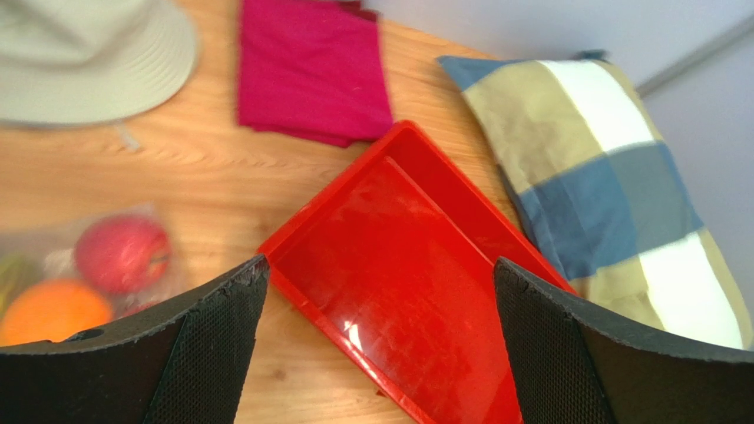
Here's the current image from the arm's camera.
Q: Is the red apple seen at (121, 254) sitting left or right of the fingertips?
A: left
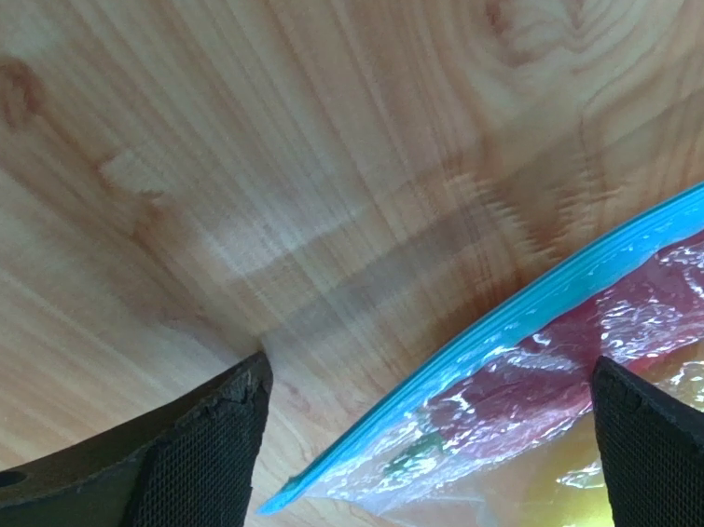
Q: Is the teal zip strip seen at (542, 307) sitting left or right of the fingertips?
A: right
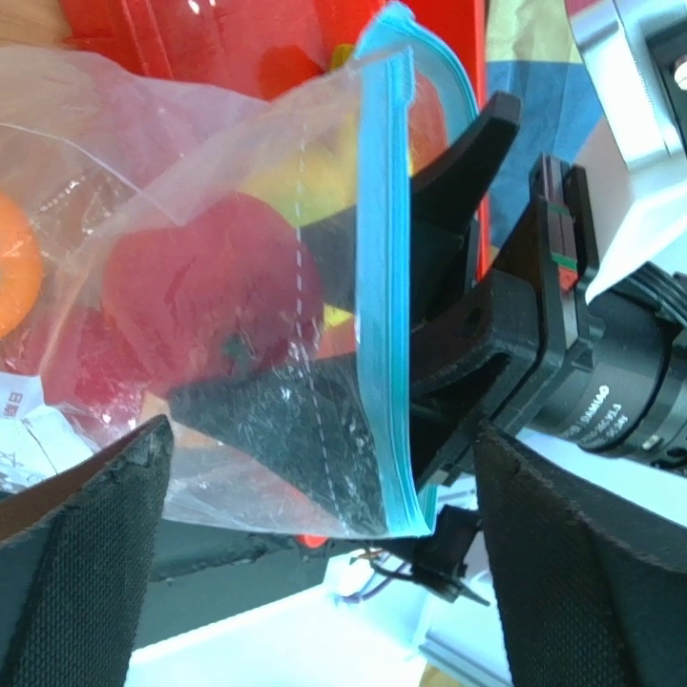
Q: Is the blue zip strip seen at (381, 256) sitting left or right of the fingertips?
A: right
